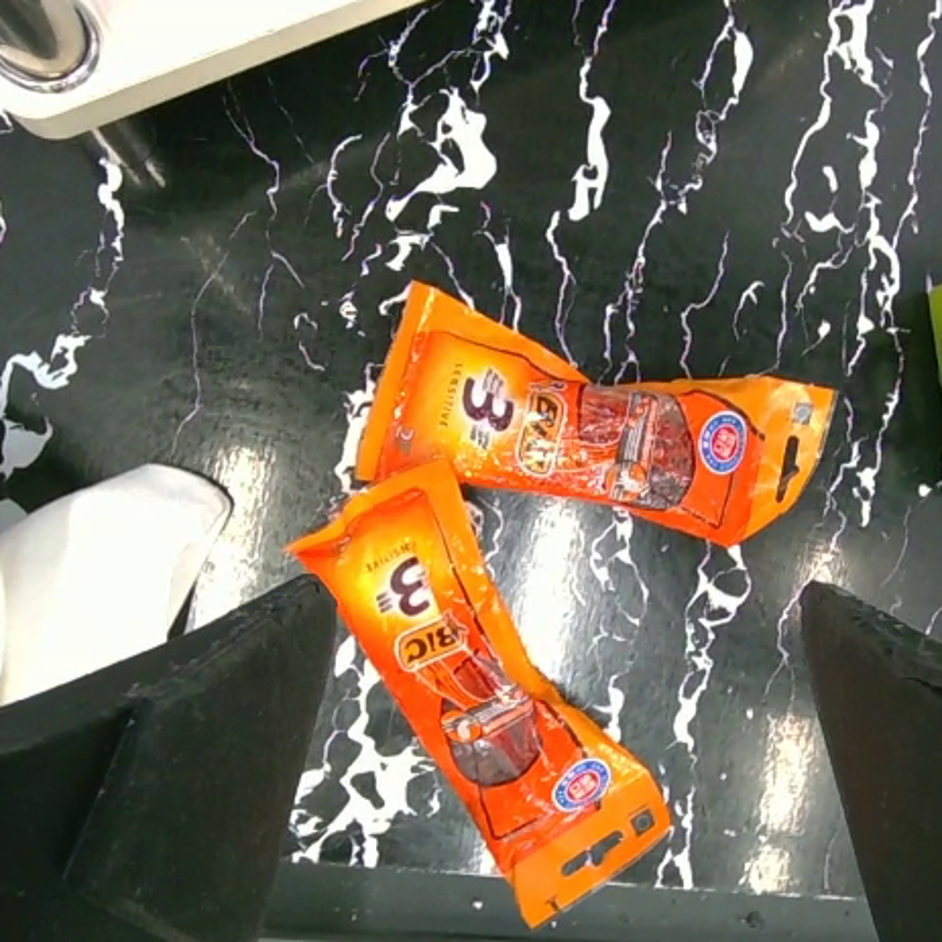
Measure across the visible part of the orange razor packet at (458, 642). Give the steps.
Real size ≈ 17.6 cm
Edges: (364, 493), (607, 878)
Size in the image = √((607 − 364)² + (878 − 493)²) = 455 px
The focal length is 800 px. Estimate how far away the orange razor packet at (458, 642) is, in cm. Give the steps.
Distance from the camera = focal length × real size / size in the image = 800 × 17.6 / 455 = 30.9 cm
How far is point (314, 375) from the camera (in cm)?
30.6
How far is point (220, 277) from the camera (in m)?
0.296
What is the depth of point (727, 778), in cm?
35.3
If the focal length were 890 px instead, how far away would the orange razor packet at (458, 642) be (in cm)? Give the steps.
Distance from the camera = focal length × real size / size in the image = 890 × 17.6 / 455 = 34.4 cm
